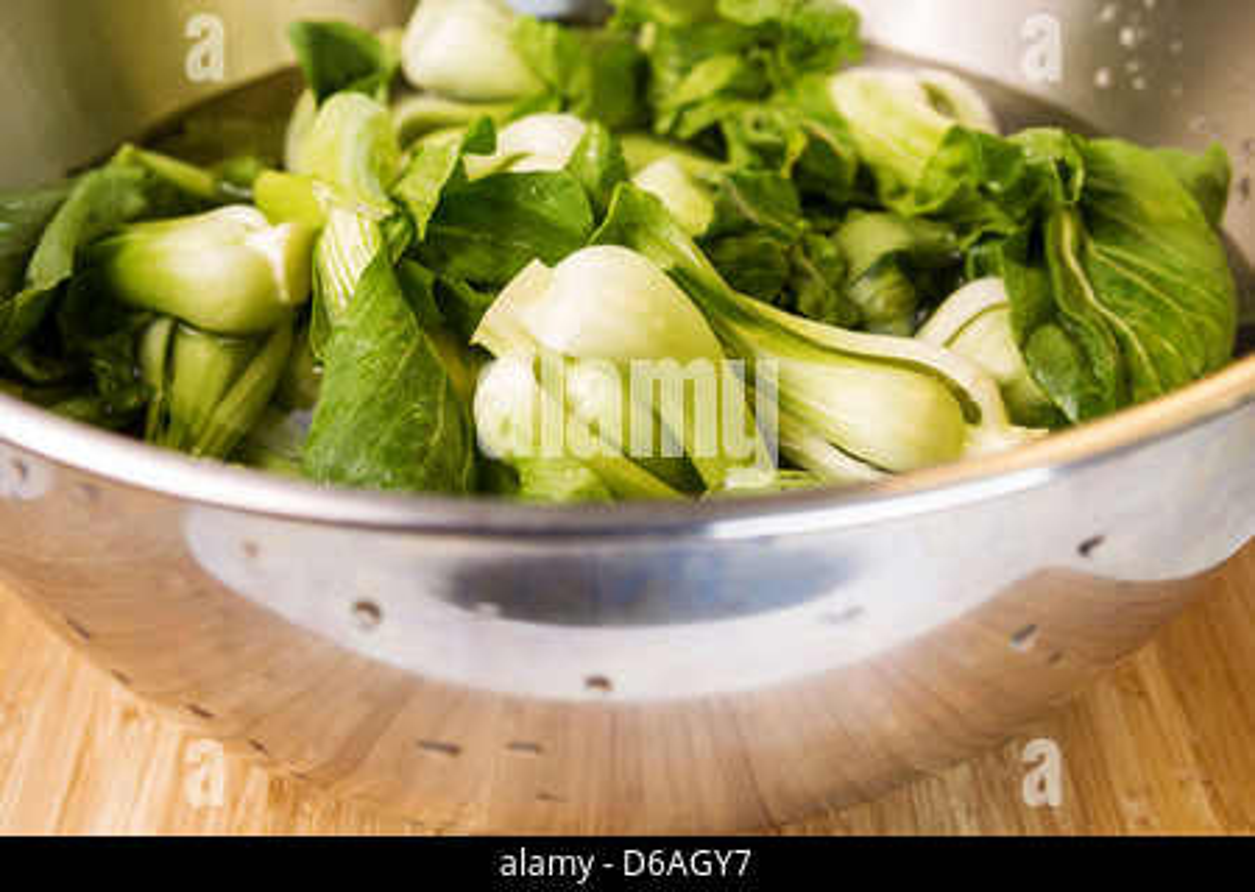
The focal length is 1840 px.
object width the green leaf at (x=1122, y=288):
6 cm
the green leaf at (x=1122, y=288) depth from viewpoint:
49 cm
the leafy green vegetable at (x=829, y=363) depth estimate:
46 cm
